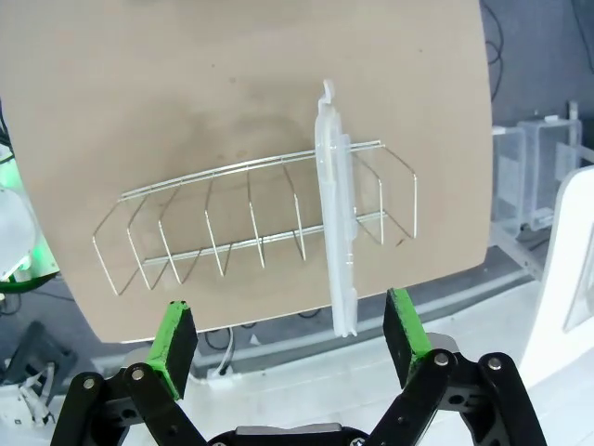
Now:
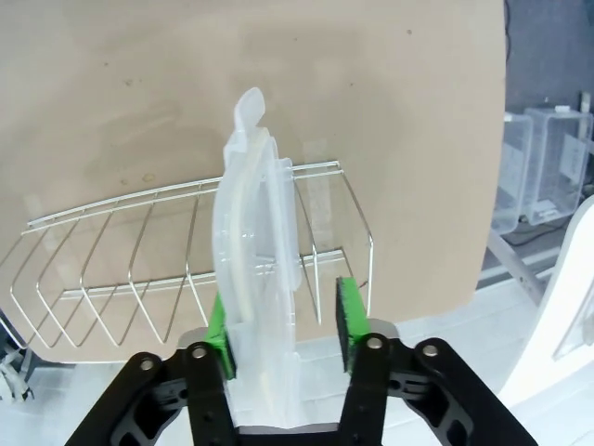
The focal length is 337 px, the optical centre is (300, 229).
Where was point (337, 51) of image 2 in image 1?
[376, 64]
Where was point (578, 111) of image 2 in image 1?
[567, 119]
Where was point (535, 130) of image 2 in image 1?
[528, 141]
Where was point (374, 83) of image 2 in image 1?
[401, 85]
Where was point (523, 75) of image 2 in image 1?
[514, 91]
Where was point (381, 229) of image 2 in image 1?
[412, 192]
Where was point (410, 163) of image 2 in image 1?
[428, 140]
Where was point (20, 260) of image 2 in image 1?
[105, 232]
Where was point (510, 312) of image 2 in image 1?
[520, 317]
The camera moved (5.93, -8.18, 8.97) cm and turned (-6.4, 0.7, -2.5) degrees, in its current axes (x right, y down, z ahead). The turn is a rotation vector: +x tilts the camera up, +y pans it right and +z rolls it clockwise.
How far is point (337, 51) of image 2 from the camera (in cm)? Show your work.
Match in image 1: (376, 64)
Lens distortion: too large to triangulate
Estimated depth ≈ 21.7 cm
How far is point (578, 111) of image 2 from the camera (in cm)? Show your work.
Match in image 1: (567, 119)
Lens distortion: too large to triangulate
Estimated depth ≈ 116.1 cm
